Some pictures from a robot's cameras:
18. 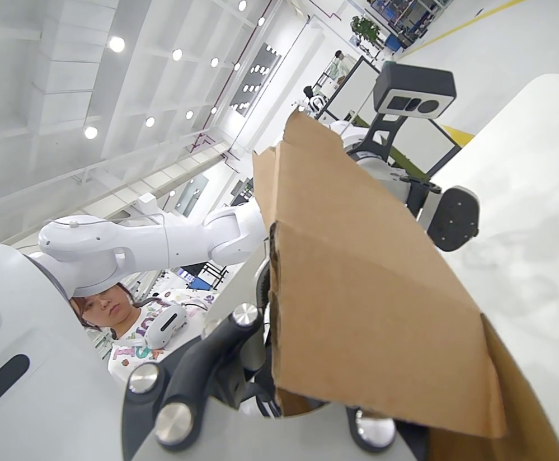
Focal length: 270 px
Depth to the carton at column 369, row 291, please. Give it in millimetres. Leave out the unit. 69
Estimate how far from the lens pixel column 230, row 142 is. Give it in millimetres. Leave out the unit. 6314
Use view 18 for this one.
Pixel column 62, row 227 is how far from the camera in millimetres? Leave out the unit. 441
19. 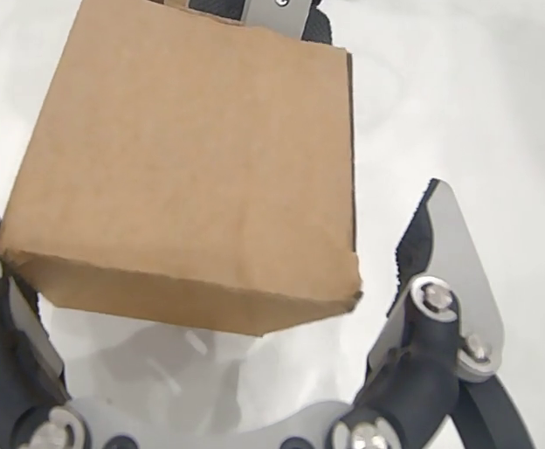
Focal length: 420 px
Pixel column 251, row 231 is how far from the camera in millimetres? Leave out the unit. 97
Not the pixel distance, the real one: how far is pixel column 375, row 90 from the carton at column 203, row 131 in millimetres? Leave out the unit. 164
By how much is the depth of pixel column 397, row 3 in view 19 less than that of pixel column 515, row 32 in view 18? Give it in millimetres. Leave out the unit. 1115
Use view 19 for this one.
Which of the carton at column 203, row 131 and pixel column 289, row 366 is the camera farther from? pixel column 289, row 366
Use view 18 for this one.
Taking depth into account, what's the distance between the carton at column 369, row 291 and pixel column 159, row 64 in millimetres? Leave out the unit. 5898
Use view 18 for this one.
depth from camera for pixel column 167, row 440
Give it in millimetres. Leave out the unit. 53
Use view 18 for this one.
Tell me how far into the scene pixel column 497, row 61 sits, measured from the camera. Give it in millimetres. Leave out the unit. 1414
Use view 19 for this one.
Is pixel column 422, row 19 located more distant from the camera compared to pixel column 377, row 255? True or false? true
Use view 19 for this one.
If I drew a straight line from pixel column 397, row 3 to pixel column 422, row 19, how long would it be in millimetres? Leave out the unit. 19
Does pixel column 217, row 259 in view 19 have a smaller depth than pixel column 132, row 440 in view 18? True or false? false
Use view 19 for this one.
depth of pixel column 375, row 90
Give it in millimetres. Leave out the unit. 236
